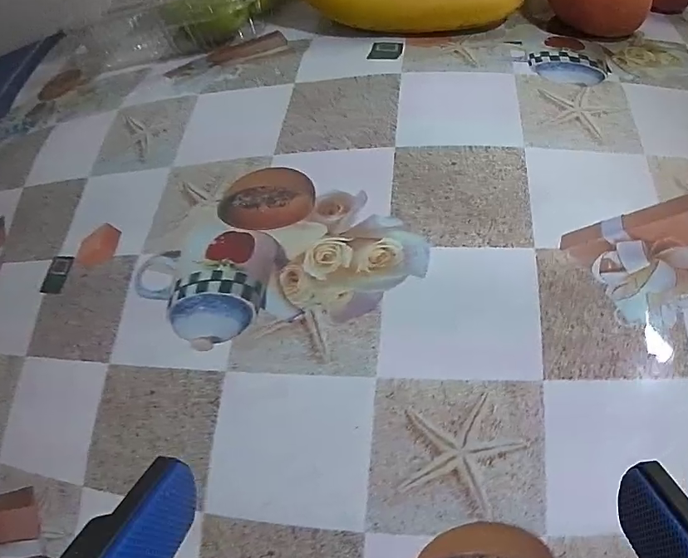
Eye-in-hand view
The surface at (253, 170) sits 27.5cm from the camera.
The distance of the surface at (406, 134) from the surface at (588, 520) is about 20.6cm.
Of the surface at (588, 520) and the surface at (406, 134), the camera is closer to the surface at (588, 520).
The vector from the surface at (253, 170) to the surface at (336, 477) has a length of 16.9cm.
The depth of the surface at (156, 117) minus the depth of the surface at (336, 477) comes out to 13.6cm.
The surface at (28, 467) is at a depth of 21.3cm.
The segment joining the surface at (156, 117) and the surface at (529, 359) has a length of 28.0cm.
